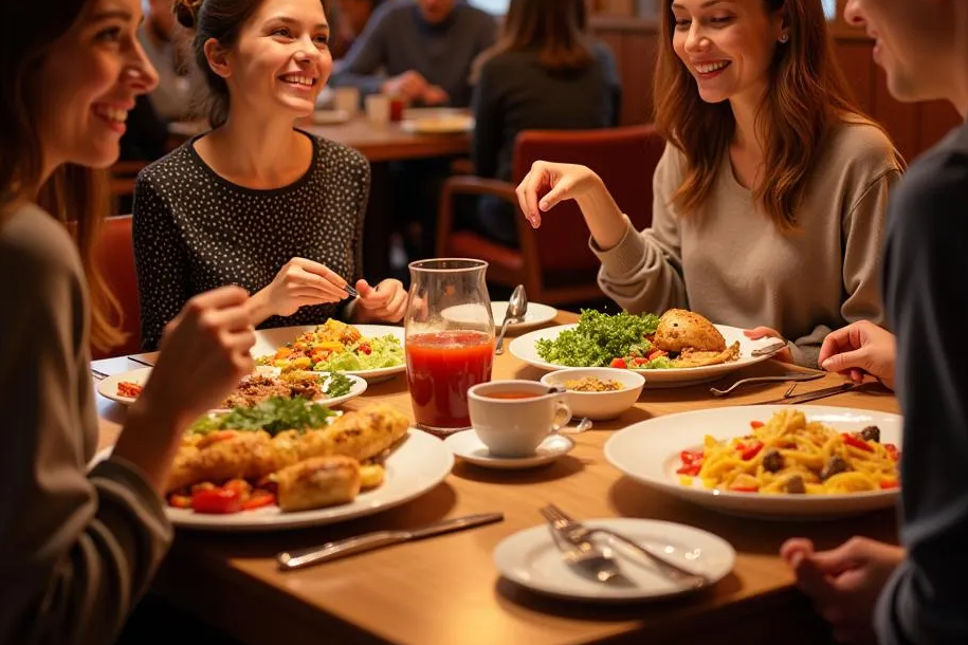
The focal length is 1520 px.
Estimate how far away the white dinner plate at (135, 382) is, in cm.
206.1
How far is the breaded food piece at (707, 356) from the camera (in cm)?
214.6
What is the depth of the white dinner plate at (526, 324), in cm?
252.0
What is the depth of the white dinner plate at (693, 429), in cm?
174.6
